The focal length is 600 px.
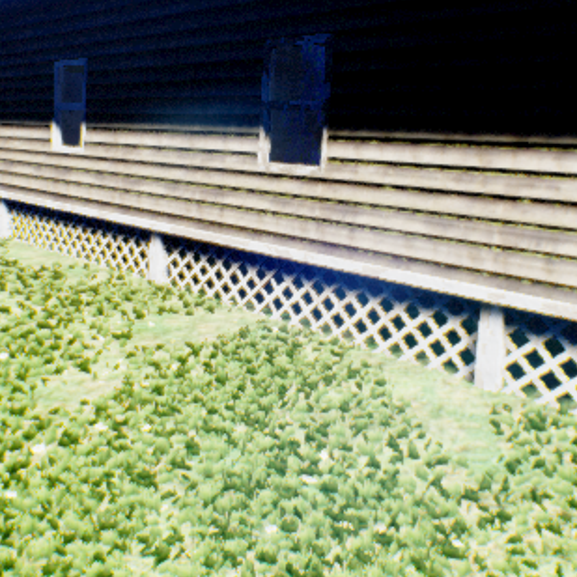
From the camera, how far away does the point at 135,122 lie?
872cm

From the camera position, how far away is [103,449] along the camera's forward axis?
4242 mm

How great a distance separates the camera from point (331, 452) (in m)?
4.43

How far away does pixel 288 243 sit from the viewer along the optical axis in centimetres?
714

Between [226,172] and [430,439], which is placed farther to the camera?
[226,172]

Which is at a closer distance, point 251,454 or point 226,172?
point 251,454

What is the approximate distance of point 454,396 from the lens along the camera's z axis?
5.67 metres

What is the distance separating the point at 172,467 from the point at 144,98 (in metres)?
6.11

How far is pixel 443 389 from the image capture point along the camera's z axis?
581cm

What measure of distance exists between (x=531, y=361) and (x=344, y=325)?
2.02 meters

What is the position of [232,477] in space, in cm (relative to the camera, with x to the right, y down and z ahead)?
(-37, 117, 407)

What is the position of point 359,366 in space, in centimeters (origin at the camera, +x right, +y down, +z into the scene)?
(69, 72, 612)

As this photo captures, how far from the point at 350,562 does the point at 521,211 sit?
3374mm

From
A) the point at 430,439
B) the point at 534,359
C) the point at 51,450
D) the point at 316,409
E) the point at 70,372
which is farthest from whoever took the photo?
the point at 534,359

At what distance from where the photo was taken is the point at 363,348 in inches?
268

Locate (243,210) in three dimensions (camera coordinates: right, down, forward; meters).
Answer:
(-0.58, -1.04, 7.53)

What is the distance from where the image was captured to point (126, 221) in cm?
898

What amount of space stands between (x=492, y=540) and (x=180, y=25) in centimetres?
705

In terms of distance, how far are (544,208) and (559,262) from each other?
18.9 inches

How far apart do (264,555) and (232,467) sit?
932 mm

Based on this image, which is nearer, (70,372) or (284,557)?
(284,557)

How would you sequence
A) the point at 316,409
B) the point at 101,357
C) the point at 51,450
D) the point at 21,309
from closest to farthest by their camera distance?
1. the point at 51,450
2. the point at 316,409
3. the point at 101,357
4. the point at 21,309

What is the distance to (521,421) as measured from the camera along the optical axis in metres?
5.28
